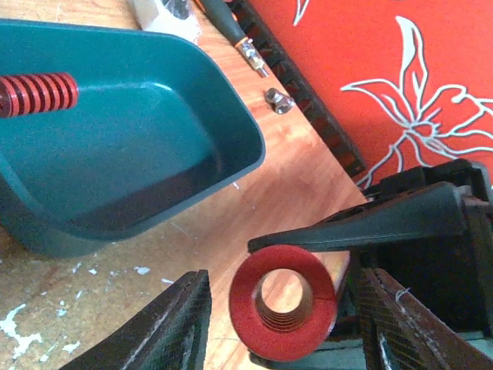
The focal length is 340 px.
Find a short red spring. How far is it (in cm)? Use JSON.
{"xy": [29, 93], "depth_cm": 24.1}
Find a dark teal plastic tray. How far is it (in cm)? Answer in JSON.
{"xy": [160, 132], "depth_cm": 35.2}
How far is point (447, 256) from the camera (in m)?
0.14
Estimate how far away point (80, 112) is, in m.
0.29
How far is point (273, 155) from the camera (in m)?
0.50
